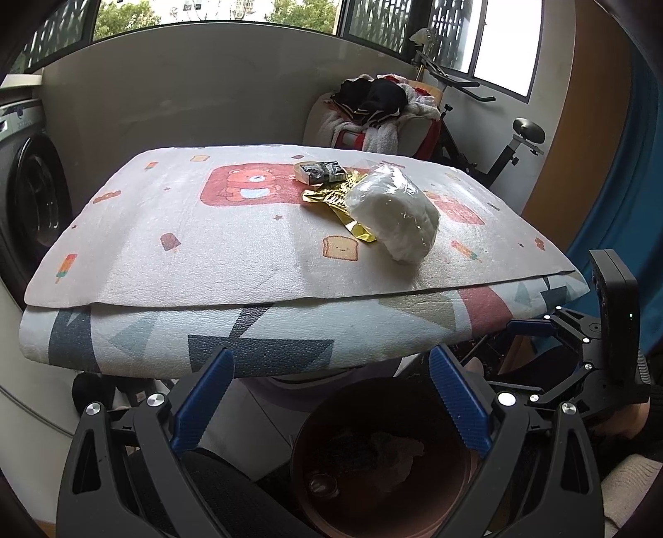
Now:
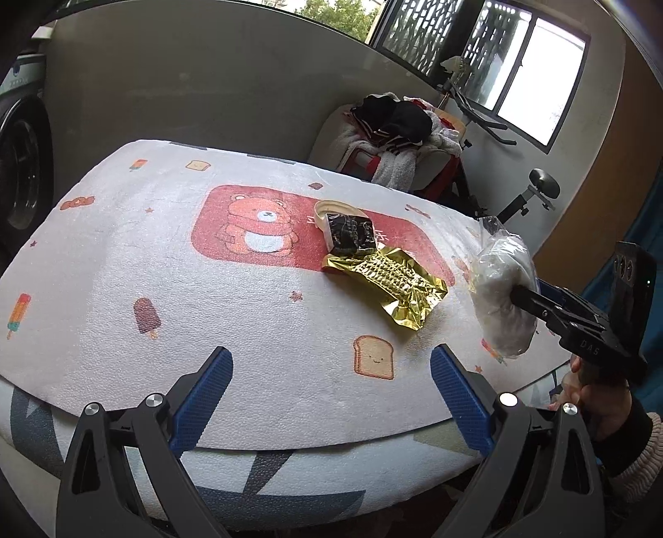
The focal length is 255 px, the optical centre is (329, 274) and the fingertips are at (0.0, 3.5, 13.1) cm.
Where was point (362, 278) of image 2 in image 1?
[330, 201]
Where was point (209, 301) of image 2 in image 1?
[214, 228]
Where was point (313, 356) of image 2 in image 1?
[290, 247]
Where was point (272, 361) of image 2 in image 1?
[258, 252]
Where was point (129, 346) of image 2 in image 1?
[156, 258]
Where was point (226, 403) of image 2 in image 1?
[222, 278]
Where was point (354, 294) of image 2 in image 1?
[327, 215]
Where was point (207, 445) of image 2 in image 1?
[206, 303]
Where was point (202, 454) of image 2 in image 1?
[201, 311]
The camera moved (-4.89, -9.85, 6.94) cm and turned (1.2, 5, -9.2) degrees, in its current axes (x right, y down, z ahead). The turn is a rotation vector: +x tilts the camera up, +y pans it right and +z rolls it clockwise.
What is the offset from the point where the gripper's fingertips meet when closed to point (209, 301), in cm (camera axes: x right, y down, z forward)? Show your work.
Match in image 1: (214, 228)
Lens distortion: too large to triangulate
Depth ≈ 20.2 cm
Right of the camera ≈ -10.4 cm
Down from the camera ≈ 2.3 cm
From the fingertips = (right, down, depth) − fingertips = (-10.4, 2.3, 20.2) − (0.0, 3.5, 13.1) = (-10.4, -1.2, 7.1) cm
Between the fingers? no
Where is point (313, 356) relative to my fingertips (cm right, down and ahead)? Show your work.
Match in image 1: (290, 247)
Lens distortion: small
Corrected for the turn = (290, 247) rotated by (-1.2, -5, 9.2) degrees = (272, 244)
Shift in y = 244 − 356 = -112 px
Pixels from centre = 244 − 274 = -30 px
Depth = (focal length × move down − pixels from centre × move ahead) / shift = (255 × (-9.85) − (-30) × 6.94) / (-112) = (-2511.75 − (-208.2)) / (-112) = -2303.55 / (-112) = 20.6 cm
Right of the camera ≈ -1.3 cm
Down from the camera ≈ 6.8 cm
From the fingertips = (right, down, depth) − fingertips = (-1.3, 6.8, 20.6) − (0.0, 3.5, 13.1) = (-1.3, 3.3, 7.5) cm
Between the fingers? no
